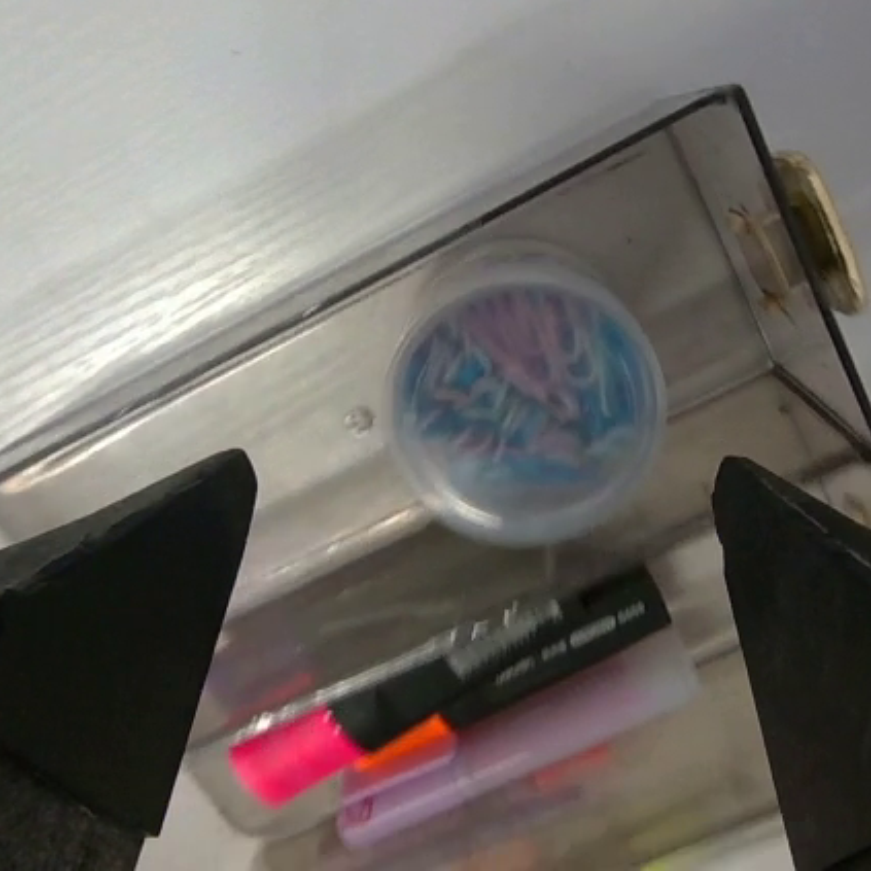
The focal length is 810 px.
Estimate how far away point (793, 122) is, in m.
0.201
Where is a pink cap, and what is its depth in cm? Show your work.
Location: (289, 758)
Endpoints: (243, 784), (338, 727)
Size in the image = √((338 − 243)² + (784 − 727)²) = 111 px
Actual size ≈ 3.1 cm
Distance = focal length × actual size / size in the image = 810 × 3.1 / 111 = 22.6 cm
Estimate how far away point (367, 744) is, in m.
0.219
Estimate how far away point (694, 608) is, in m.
0.243
